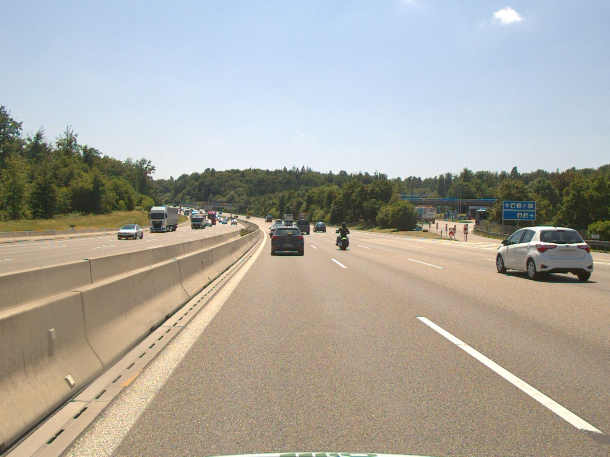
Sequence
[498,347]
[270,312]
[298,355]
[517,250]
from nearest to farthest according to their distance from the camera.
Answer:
1. [298,355]
2. [498,347]
3. [270,312]
4. [517,250]

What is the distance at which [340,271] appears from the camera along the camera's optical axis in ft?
66.7

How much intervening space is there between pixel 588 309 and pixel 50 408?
976cm

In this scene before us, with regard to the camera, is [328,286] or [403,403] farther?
[328,286]

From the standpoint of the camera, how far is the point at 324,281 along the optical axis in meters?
16.7

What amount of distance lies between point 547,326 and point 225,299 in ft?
19.9

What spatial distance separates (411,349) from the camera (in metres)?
7.62

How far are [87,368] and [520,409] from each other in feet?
12.9

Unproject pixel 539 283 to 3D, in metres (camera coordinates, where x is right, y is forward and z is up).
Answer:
(6.19, 16.34, -1.38)

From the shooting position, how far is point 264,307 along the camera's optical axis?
11.4 m

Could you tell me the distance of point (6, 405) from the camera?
4.30 meters

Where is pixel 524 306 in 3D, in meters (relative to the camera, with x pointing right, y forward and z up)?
(4.21, 11.91, -1.43)

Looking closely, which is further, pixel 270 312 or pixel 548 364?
pixel 270 312

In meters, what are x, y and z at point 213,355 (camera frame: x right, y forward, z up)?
(-1.07, 7.19, -1.42)

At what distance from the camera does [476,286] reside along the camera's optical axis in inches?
615

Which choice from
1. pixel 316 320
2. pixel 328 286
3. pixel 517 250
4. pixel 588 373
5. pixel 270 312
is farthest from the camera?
pixel 517 250

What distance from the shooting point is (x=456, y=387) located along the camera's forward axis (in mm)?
5839

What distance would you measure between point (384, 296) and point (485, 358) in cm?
608

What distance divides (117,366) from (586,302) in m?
9.70

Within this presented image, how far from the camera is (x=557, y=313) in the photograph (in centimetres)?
1088

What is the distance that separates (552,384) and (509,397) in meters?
0.80

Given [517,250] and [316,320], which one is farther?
[517,250]

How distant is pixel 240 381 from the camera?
6034mm
